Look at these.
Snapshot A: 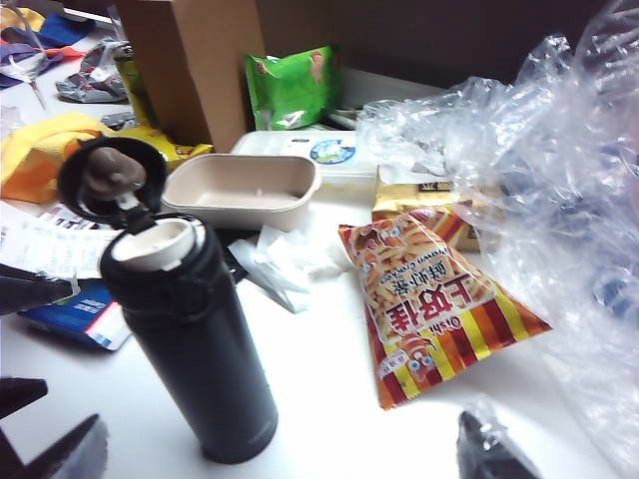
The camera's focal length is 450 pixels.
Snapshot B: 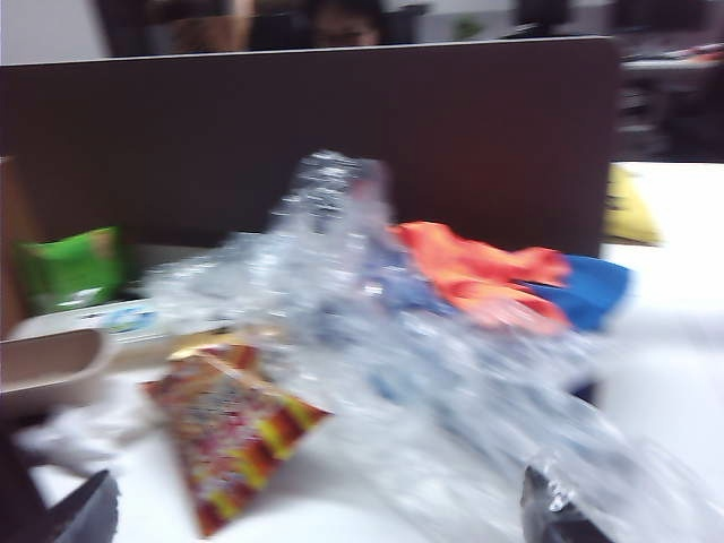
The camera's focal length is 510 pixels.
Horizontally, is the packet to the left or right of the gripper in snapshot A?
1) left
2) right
2

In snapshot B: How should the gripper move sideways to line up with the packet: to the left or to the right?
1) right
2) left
2

